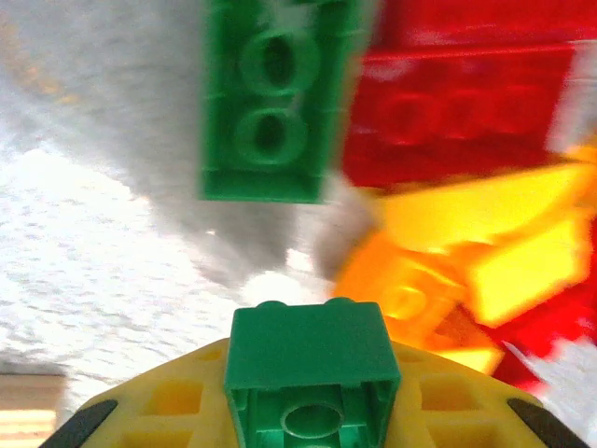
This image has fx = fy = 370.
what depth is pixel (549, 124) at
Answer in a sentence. The distance between the camera and pixel (549, 124) comes out to 10.4 cm.
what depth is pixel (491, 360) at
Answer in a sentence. The distance between the camera and pixel (491, 360) comes out to 13.8 cm.
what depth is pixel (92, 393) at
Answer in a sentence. The distance between the camera and pixel (92, 393) comes out to 13.6 cm.
